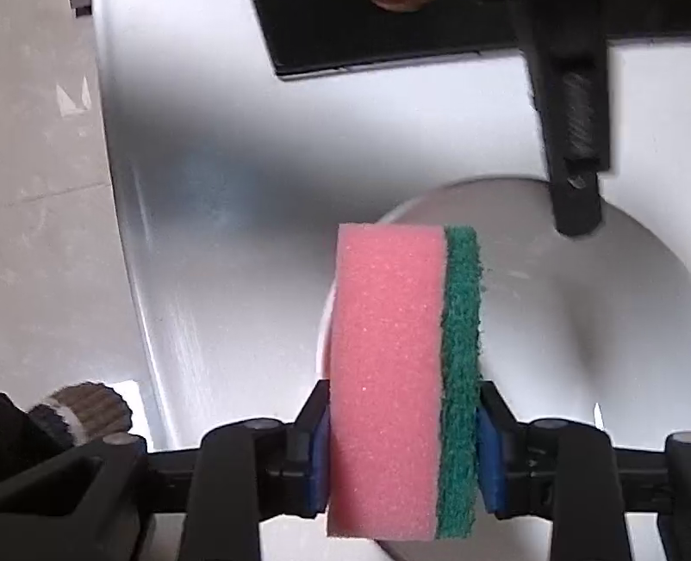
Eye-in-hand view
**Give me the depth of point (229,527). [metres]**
About 0.072 metres

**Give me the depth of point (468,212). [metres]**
About 0.228 metres

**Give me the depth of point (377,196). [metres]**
About 0.306 metres

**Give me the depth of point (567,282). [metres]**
About 0.264 metres

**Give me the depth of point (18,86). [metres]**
About 1.296 metres

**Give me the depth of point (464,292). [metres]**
About 0.120 metres

